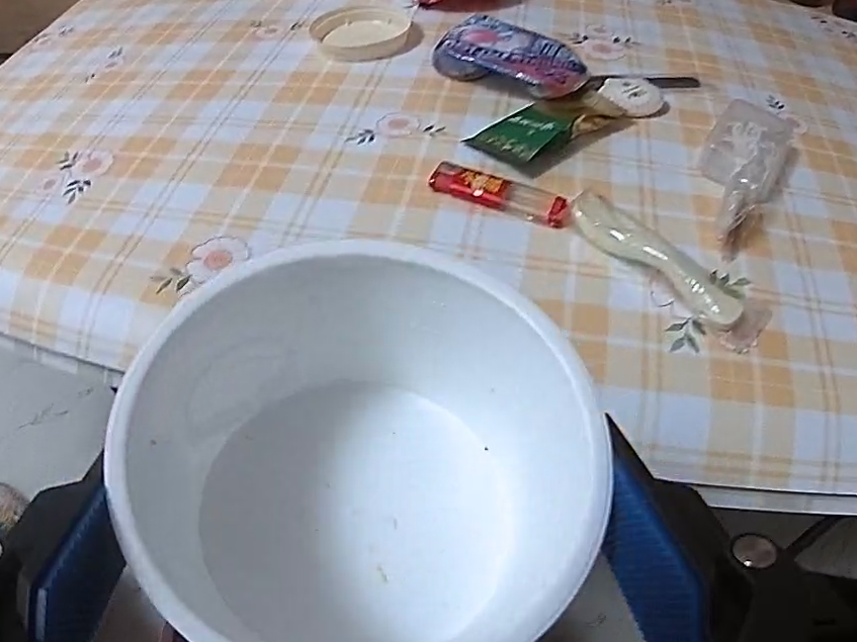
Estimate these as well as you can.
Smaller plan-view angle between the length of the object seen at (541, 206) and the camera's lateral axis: 25°
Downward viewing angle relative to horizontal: 53°
